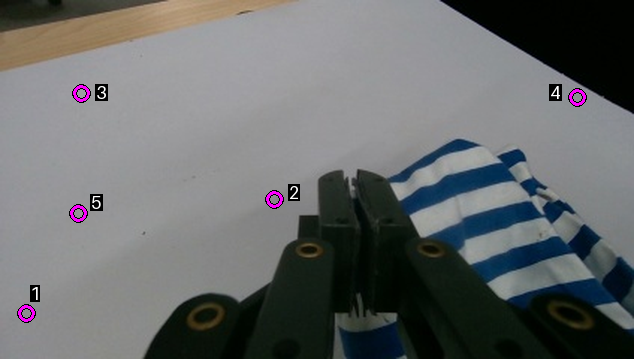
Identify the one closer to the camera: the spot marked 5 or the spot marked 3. The spot marked 5
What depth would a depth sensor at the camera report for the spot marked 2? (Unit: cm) 22.6 centimeters
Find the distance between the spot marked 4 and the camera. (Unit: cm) 36.7 centimeters
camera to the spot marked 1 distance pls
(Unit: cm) 16.4 centimeters
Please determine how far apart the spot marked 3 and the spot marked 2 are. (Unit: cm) 18.2 centimeters
